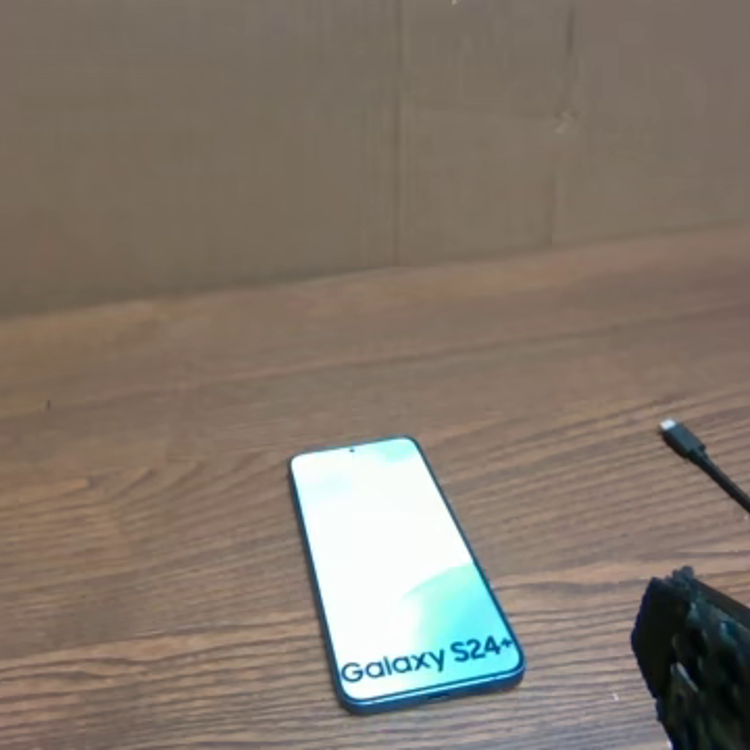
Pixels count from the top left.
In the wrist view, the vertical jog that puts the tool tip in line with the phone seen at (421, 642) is 14.6 cm down.
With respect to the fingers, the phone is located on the right.
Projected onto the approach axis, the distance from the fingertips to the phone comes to 12.9 cm.
